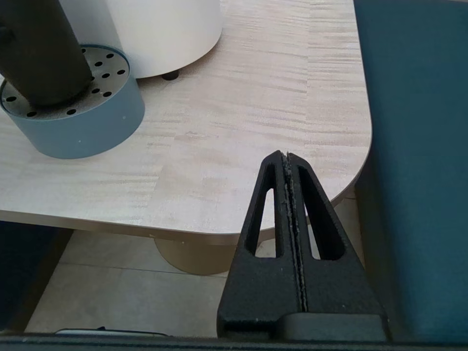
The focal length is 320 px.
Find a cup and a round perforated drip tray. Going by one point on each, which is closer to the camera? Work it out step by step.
Cup: at (35, 58), depth ≈ 24.1 cm
Round perforated drip tray: at (88, 122), depth ≈ 28.1 cm
Comparison: 24.1 < 28.1
Closer to the camera: cup
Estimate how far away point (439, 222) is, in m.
0.604
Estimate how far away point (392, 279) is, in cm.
58.7
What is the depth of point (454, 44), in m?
0.975
